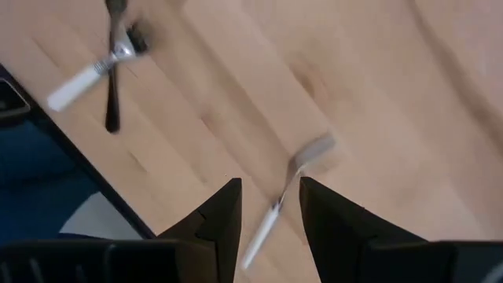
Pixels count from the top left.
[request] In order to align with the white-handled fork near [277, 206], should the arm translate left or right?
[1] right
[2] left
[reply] [1] right
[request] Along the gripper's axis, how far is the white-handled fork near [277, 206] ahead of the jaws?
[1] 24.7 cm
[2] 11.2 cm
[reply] [2] 11.2 cm
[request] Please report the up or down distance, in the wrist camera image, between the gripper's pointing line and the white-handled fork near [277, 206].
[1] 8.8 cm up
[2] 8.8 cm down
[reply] [2] 8.8 cm down
